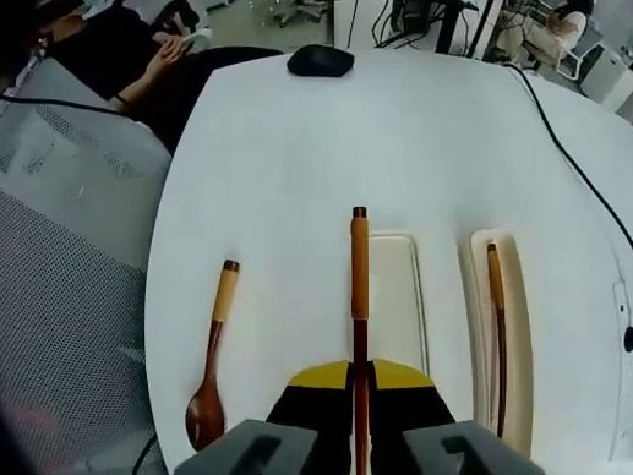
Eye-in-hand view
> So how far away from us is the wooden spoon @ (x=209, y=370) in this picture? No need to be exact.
Roughly 0.19 meters.
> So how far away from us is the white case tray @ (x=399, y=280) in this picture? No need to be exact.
Roughly 0.21 meters.
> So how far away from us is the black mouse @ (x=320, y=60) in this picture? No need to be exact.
Roughly 0.31 meters.
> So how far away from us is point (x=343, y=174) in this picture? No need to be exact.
Roughly 0.25 meters.
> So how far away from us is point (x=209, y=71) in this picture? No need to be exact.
Roughly 0.61 meters.
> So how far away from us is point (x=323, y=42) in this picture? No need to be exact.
Roughly 1.76 meters.
